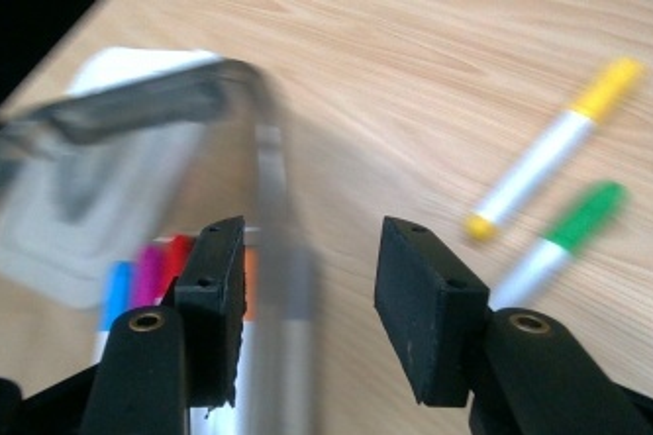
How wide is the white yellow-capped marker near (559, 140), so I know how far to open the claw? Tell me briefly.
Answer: Roughly 0.8 inches.
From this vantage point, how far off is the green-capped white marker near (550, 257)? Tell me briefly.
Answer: About 8.4 inches.
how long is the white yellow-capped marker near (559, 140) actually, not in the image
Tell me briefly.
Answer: About 5.3 inches.
